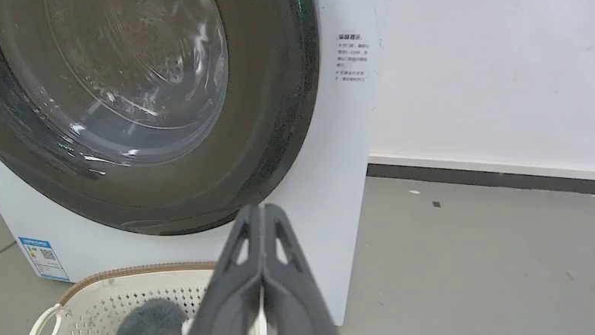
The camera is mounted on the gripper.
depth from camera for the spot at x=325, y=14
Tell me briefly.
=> The spot at x=325, y=14 sits about 0.368 meters away.
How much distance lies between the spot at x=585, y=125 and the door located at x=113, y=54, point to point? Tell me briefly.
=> I'd say 1.014 meters.
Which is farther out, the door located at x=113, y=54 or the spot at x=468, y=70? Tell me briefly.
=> The spot at x=468, y=70 is further.
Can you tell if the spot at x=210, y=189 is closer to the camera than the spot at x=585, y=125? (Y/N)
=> Y
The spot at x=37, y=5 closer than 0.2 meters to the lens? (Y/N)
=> N
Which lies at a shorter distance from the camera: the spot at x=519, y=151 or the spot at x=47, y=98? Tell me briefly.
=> The nearer one is the spot at x=47, y=98.
